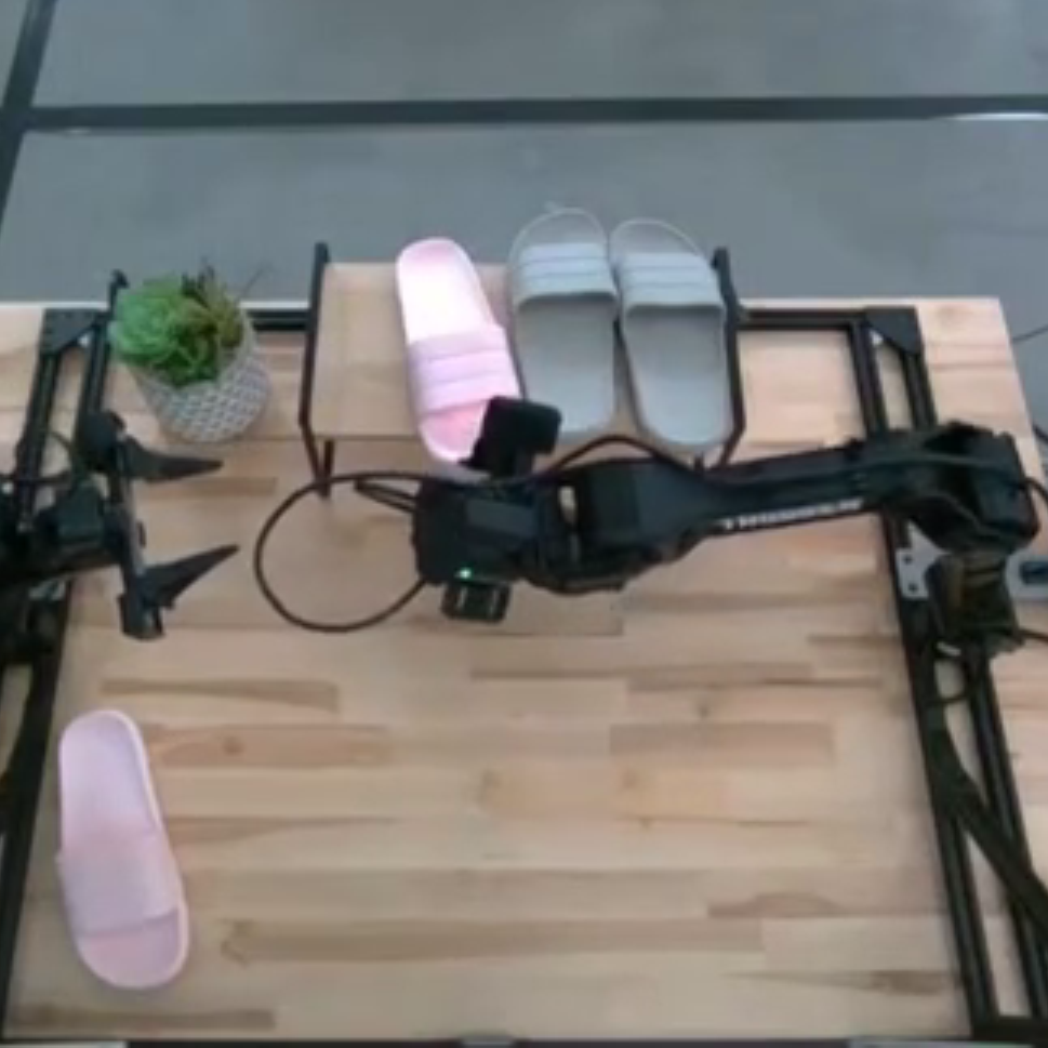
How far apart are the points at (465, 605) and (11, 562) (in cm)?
36.0
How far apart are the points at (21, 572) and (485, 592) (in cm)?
36.9
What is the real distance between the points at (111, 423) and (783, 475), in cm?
51.9
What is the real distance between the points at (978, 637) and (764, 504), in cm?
37.2
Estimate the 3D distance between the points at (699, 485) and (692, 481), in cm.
0.5
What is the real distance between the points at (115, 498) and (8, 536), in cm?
9.3
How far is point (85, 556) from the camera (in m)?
0.80
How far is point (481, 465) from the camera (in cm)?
83.8
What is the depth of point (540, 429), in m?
0.82
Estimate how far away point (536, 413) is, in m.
0.82
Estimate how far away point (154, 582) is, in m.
0.81
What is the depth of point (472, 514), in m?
0.68
